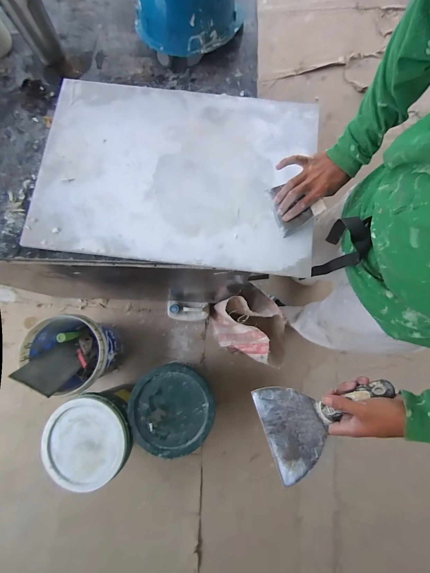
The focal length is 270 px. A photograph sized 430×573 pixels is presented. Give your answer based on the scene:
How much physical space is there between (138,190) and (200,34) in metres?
0.359

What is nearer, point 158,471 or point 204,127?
point 204,127

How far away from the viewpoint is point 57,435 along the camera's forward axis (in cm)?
91.5

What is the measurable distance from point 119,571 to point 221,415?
0.719 m

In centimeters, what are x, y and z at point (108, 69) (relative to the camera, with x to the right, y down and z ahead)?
(-25.7, -52.4, 64.0)

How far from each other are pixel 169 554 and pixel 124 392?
0.705m

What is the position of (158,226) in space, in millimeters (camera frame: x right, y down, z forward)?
(-117, -124, 548)

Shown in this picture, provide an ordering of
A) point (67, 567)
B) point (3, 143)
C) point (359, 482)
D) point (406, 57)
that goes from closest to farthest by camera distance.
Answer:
point (406, 57), point (3, 143), point (67, 567), point (359, 482)

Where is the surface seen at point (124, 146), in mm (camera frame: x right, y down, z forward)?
(-201, -311, 589)

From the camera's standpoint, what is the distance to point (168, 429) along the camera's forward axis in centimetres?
92.8

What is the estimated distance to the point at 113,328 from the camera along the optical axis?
50.86 inches

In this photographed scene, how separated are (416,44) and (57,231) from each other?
64.1 centimetres

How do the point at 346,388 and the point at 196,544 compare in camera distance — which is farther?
the point at 196,544

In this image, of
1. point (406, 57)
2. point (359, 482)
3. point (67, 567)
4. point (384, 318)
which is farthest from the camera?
point (359, 482)

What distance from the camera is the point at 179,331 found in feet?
4.161

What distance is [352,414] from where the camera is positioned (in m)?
0.382

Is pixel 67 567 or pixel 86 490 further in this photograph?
pixel 67 567

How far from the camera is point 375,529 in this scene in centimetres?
123.1

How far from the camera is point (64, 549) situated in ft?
3.575

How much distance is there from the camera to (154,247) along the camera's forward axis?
0.542 metres

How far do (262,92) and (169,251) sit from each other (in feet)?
4.655

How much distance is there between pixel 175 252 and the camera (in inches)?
21.38

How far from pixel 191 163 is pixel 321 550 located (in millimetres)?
1602
